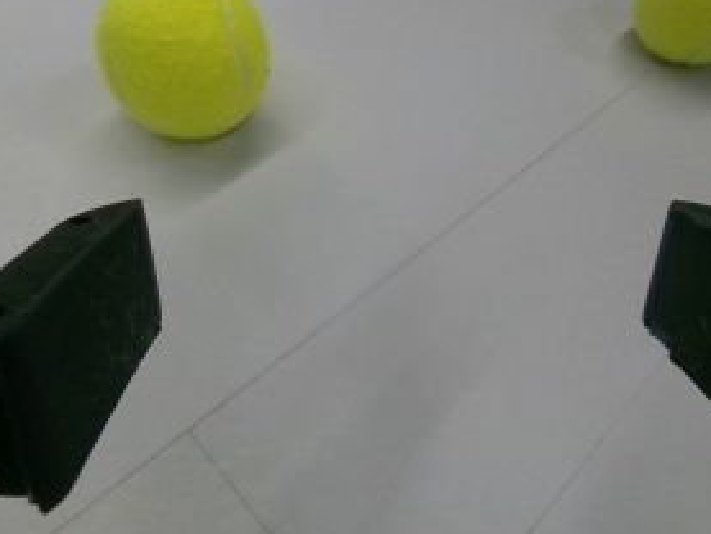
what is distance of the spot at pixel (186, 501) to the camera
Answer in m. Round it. Somewhere near 0.16 meters.
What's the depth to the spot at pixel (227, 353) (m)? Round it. Around 0.19 meters.
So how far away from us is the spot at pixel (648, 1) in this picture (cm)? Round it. Close to 28 centimeters.
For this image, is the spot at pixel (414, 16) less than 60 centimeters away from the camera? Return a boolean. True
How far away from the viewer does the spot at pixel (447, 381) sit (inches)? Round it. The depth is 7 inches.
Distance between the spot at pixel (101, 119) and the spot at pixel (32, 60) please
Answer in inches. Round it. Around 2 inches, point to point.
